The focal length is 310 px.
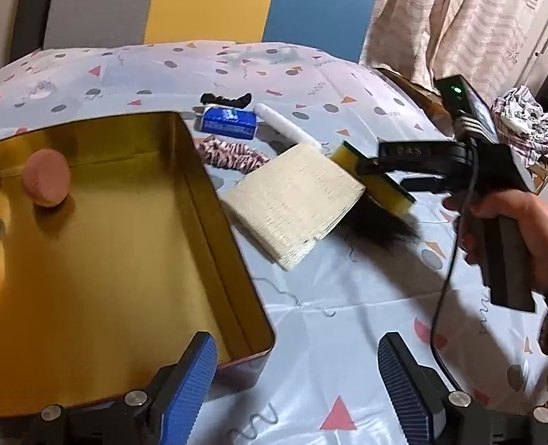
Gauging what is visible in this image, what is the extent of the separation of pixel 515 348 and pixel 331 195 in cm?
26.7

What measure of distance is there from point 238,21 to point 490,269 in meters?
0.99

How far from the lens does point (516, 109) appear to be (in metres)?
1.27

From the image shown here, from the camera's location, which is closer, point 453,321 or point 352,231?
point 453,321

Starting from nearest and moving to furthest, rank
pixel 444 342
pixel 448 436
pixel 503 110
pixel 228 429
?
1. pixel 448 436
2. pixel 228 429
3. pixel 444 342
4. pixel 503 110

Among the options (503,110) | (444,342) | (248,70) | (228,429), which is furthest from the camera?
(503,110)

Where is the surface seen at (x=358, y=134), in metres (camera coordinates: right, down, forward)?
(0.150, -0.161, 0.528)

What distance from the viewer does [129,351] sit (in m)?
0.17

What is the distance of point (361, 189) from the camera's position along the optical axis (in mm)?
273

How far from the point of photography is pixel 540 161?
4.233ft

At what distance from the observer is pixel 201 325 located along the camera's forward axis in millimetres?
197

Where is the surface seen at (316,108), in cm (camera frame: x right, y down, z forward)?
(7.8, -22.2, 57.1)

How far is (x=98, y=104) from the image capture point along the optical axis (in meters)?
0.41

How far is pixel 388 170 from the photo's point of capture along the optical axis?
287 mm

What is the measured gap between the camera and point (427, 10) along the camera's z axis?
89.7 cm

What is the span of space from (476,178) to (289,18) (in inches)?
37.09

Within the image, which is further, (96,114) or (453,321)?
(96,114)

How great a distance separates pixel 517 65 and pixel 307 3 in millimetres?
1453

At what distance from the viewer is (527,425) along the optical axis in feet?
0.16

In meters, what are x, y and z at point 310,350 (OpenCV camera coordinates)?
(0.025, 0.089, 0.201)

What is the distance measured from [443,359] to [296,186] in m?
0.20

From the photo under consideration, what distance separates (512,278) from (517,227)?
0.139 feet

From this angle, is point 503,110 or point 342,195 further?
point 503,110
